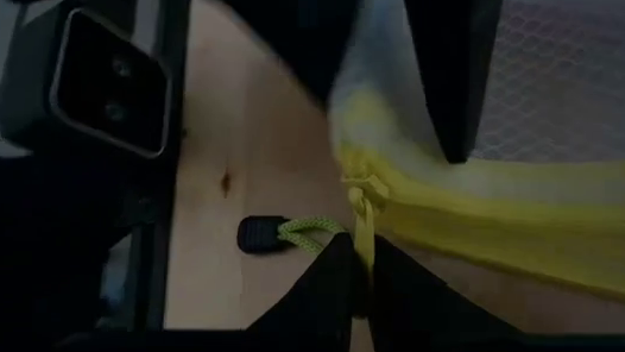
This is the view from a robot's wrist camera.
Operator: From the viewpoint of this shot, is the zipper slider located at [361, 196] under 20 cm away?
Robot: yes
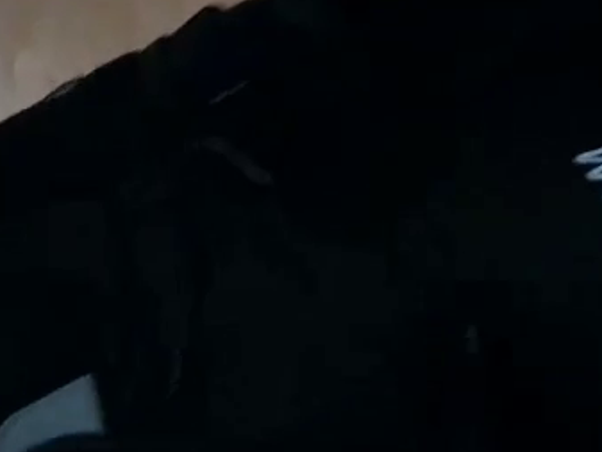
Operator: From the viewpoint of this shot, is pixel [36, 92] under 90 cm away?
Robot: yes
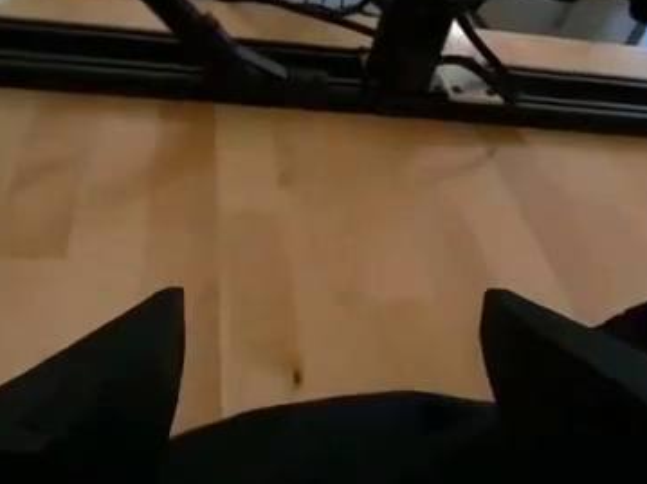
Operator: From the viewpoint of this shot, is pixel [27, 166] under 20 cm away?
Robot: no
